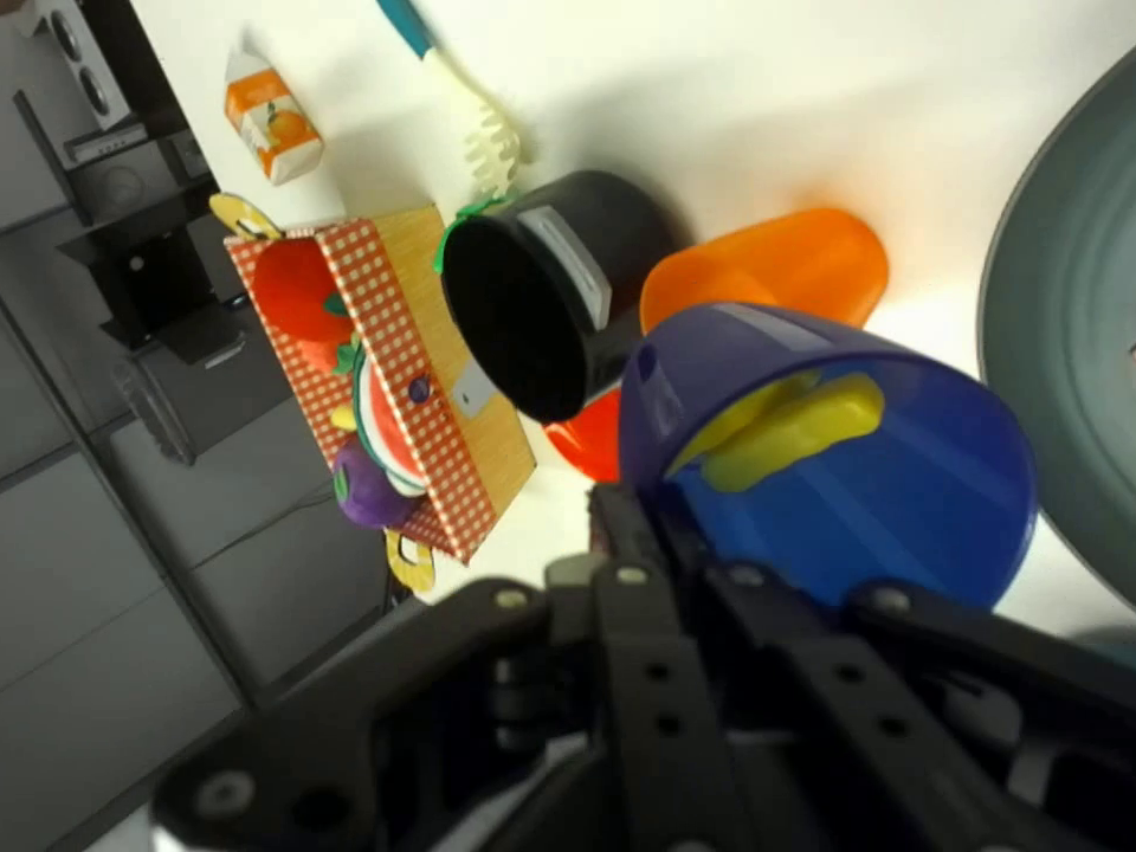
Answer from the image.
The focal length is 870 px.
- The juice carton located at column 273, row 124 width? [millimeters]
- I'd put it at 52 mm.
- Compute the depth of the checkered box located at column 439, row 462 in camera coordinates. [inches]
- Depth: 23.8 in.
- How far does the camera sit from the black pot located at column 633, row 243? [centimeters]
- Around 40.2 cm.
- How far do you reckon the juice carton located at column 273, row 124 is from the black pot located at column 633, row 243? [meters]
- About 0.378 m, straight-line.
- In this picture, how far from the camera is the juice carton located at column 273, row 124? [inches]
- 26.2 in, roughly.
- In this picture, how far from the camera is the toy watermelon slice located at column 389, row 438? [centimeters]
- Around 60.2 cm.
